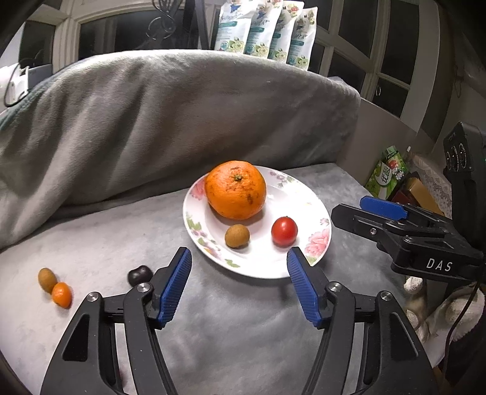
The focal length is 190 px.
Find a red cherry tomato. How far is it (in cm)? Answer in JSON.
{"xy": [284, 231], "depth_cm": 20.2}
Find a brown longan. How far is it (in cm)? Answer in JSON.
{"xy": [237, 236], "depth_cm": 19.5}
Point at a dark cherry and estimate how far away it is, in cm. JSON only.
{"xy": [140, 274], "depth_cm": 14.7}
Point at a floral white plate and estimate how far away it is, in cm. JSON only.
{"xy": [316, 213], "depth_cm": 23.4}
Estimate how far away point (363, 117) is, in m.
0.376
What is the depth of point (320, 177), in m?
0.350
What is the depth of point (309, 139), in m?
0.328
